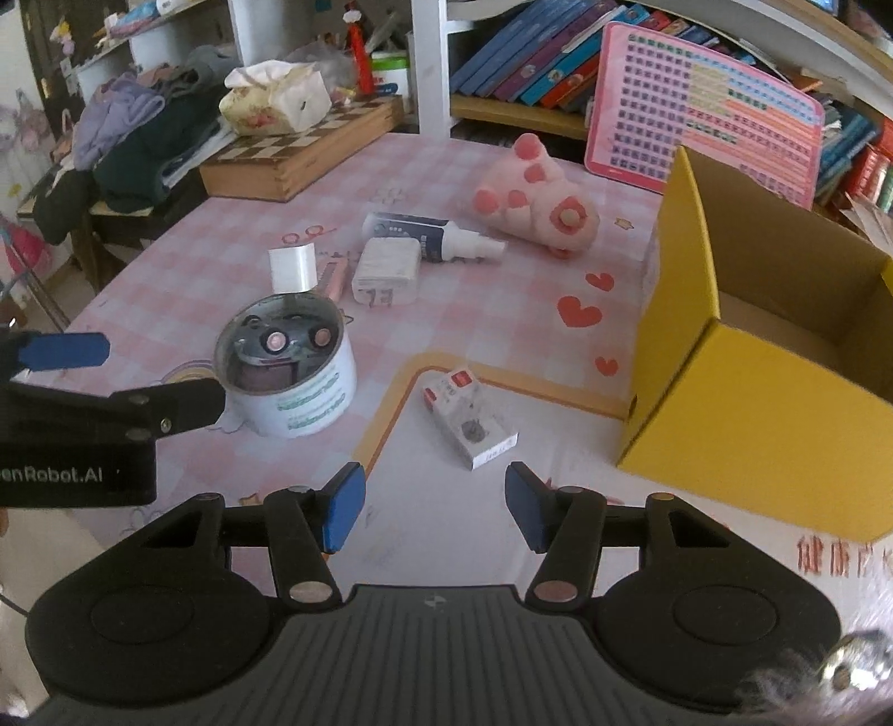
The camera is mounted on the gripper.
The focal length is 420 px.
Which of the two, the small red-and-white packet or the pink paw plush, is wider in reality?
the pink paw plush

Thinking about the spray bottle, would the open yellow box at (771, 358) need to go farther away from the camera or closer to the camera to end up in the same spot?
farther

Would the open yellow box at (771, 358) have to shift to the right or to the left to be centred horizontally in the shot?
left

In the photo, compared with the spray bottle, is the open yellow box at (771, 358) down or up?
down

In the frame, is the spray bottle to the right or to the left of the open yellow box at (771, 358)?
left

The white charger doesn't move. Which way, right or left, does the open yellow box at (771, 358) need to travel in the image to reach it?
left

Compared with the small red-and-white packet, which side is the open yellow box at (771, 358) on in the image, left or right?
right

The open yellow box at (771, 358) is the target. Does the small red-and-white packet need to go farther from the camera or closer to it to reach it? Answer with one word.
closer

